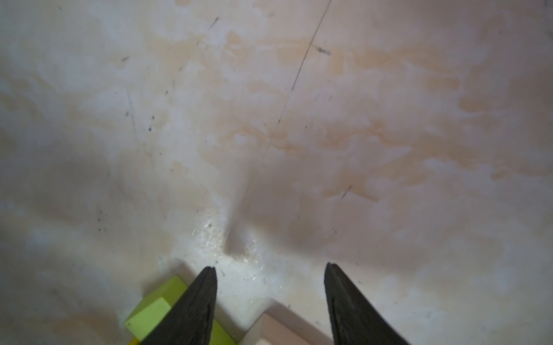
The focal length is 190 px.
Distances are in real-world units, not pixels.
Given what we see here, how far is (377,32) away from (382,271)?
114 mm

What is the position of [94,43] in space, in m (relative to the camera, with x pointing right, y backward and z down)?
(-0.084, -0.092, -0.055)

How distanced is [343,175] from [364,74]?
0.149 feet

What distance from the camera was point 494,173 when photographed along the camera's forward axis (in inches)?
3.75

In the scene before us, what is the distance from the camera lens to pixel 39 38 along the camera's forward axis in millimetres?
93

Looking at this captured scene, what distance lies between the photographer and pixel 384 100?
9.1 centimetres

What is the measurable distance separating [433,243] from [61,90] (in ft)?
0.68

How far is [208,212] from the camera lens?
0.349 ft

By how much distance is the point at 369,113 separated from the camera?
9.2cm

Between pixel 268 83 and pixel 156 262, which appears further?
pixel 156 262

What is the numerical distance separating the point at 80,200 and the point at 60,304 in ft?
0.23

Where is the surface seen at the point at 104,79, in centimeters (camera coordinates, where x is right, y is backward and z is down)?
(-8.1, -9.5, -4.0)

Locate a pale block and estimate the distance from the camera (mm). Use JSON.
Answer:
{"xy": [269, 331], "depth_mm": 107}

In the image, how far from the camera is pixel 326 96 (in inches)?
3.62

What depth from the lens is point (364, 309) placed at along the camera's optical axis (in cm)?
6.5

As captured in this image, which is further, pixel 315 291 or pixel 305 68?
pixel 315 291

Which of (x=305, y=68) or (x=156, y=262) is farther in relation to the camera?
(x=156, y=262)

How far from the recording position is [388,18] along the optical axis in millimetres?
84
